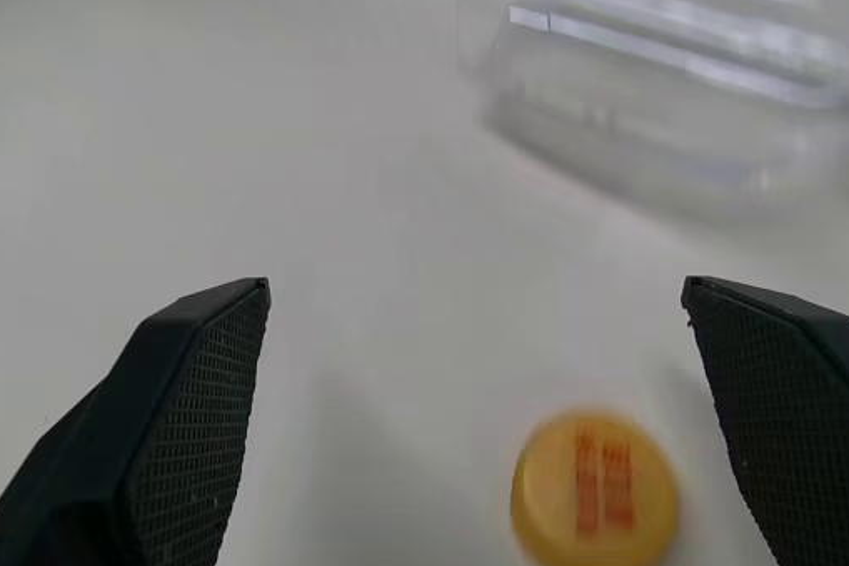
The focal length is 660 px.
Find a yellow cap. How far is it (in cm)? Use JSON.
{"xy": [594, 493], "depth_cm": 12.4}
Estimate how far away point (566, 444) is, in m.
0.13
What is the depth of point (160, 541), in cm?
6.2
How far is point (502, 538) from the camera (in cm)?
12.4
